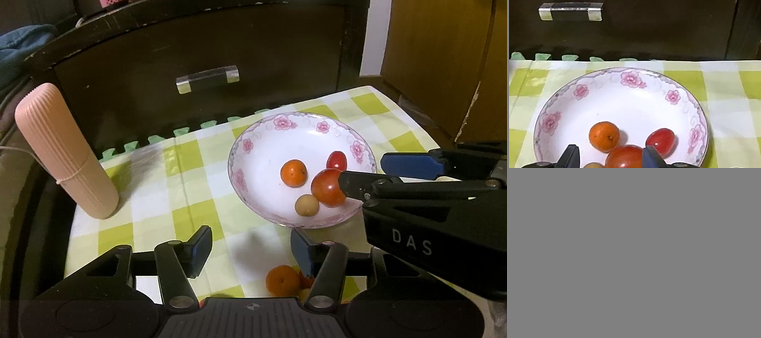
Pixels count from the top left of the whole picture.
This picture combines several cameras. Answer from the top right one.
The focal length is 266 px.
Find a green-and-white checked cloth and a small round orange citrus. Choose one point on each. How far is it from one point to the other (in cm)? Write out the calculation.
Green-and-white checked cloth: at (760, 114), depth ≈ 29.3 cm
Small round orange citrus: at (604, 136), depth ≈ 26.1 cm
Offset across the image ≈ 19.5 cm
Depth offset = 29.3 − 26.1 = 3.2 cm
Total distance = √(offset across the image² + depth offset²) = √(19.5² + 3.2²) = 19.8 cm
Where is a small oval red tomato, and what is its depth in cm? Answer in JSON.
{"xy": [661, 141], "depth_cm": 25.6}
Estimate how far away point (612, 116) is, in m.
0.310
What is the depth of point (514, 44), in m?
0.413
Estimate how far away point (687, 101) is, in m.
0.288
